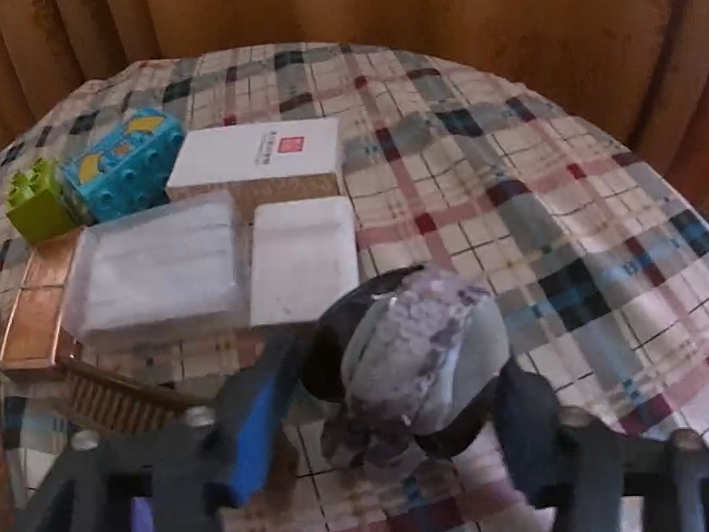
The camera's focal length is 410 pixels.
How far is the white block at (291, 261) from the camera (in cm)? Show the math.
True size: about 3.8 cm
Endpoints: (251, 265), (357, 255)
Apparent size = sqrt((357 - 251)^2 + (265 - 255)^2) = 106 px
Distance = focal length * true size / apparent size = 410 * 3.8 / 106 = 14.7 cm
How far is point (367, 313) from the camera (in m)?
0.095
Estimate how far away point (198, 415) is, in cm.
7.5
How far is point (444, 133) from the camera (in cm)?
19.6
